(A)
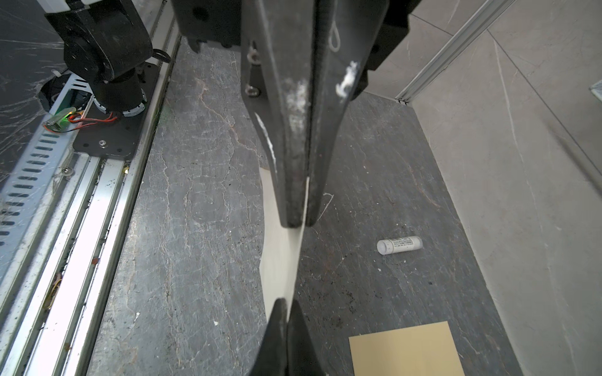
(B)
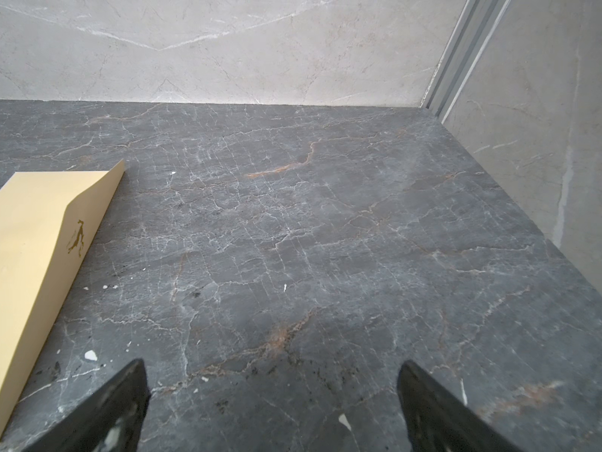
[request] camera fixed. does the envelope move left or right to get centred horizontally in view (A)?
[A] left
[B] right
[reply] A
